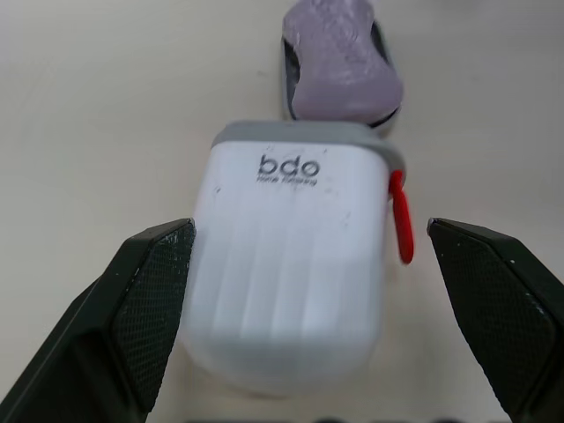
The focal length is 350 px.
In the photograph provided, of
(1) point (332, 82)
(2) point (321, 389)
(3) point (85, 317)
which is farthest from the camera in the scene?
(1) point (332, 82)

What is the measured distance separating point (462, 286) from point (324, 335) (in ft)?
0.122

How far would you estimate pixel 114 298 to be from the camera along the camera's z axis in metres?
0.061

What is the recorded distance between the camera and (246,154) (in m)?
0.103

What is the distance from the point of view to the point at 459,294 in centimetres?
8.7

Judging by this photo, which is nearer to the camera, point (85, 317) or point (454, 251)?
point (85, 317)

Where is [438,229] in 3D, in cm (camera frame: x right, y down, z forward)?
(4.5, 0.5, 10.1)

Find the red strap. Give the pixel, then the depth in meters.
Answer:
(402,220), 0.105 meters

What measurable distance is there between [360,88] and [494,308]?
0.299 feet

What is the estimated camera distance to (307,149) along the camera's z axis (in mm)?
102

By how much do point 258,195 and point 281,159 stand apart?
1.3cm

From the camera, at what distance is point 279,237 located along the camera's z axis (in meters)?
0.091

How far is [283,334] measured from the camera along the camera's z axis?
7.9 centimetres

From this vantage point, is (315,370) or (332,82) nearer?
(315,370)

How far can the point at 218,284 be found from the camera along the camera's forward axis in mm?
86

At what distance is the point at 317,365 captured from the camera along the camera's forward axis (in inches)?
3.10

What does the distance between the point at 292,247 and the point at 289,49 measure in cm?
11.1

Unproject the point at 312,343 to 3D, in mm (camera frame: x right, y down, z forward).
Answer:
(6, 30, 78)
